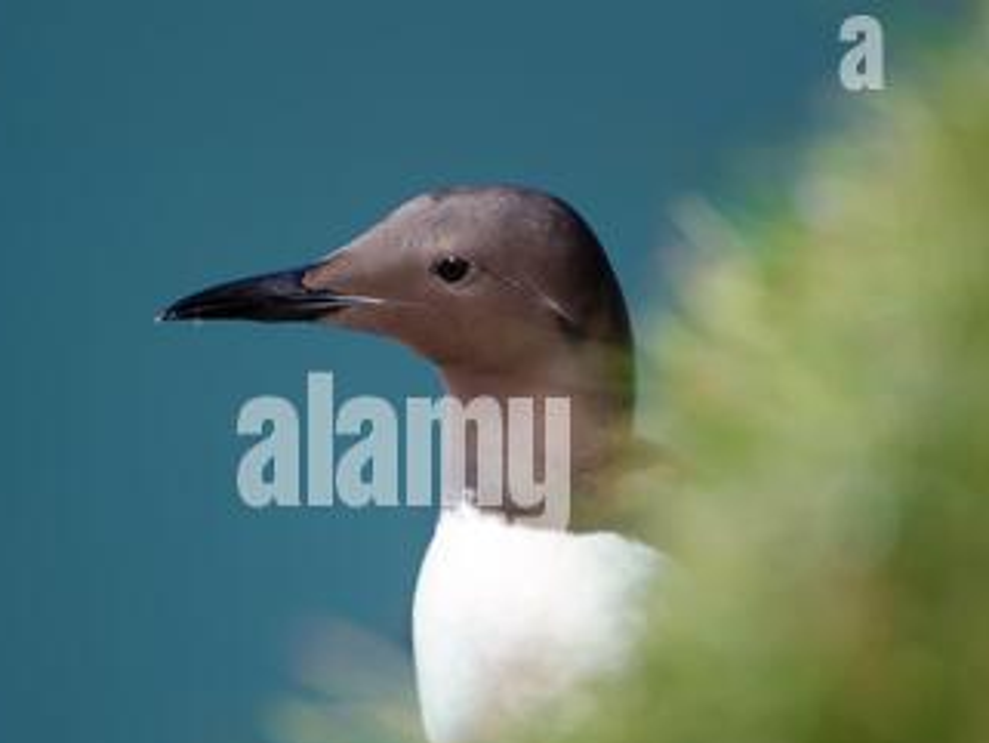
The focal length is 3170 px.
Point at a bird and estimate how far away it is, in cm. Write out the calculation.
Position in the image: (497, 346)
Endpoints: (448, 192), (546, 722)
Size in the image = sqrt((546 - 448)^2 + (722 - 192)^2) = 539 px
True size ≈ 14.0 cm
Depth = focal length * true size / size in the image = 3170 * 14.0 / 539 = 82.3 cm
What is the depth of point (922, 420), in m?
0.482
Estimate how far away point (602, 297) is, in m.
0.834
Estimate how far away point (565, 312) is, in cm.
83.3
